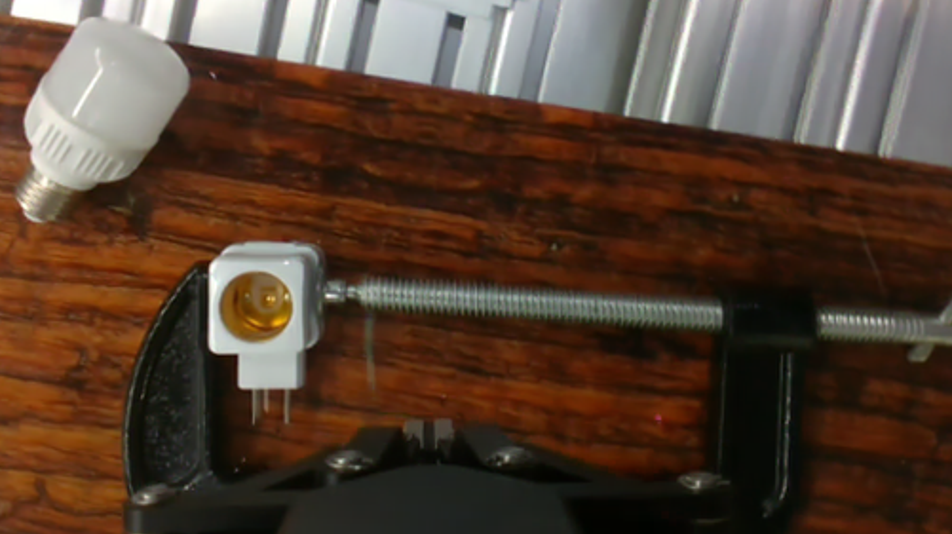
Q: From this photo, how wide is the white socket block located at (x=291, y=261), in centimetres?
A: Approx. 4.7 centimetres.
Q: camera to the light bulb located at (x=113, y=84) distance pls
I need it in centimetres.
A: Approx. 33.3 centimetres.
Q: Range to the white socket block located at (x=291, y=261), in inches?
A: Approx. 13.7 inches.
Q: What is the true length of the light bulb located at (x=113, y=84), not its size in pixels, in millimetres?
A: Approx. 96 millimetres.
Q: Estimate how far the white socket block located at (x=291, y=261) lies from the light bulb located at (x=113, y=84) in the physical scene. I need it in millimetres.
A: Approx. 97 millimetres.
